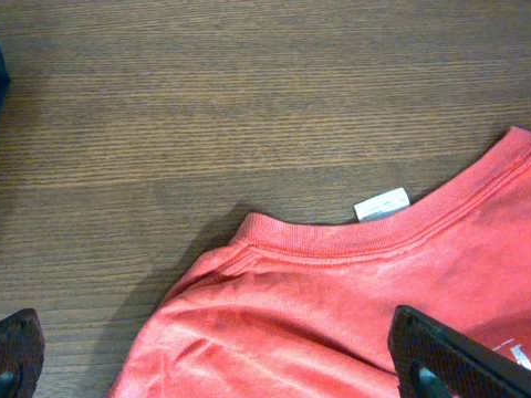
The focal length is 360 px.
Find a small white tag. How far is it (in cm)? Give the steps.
Location: (384, 205)
Edge pixels: (358, 215), (407, 195)
Size in the image = sqrt((407 - 358)**2 + (215 - 195)**2) = 53 px
True size ~ 3.4 cm
Distance from the camera = focal length * true size / size in the image = 360 * 3.4 / 53 = 23.1 cm
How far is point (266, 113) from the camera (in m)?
0.216
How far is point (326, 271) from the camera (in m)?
0.212
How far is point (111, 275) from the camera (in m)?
0.205
